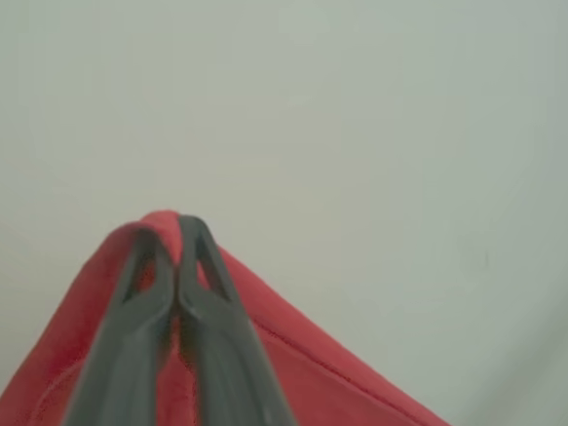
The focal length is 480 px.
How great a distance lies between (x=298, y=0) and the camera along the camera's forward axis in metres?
0.384

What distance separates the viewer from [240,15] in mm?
361

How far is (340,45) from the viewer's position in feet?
1.362

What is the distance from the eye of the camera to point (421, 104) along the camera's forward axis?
48.5 centimetres

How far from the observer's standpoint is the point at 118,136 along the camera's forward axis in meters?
0.337

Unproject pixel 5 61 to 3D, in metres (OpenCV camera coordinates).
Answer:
(-0.184, -0.104, 0.283)

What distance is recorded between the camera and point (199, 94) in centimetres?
36.1

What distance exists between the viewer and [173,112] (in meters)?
0.355

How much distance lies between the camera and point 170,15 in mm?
333

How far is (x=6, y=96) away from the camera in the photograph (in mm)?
288
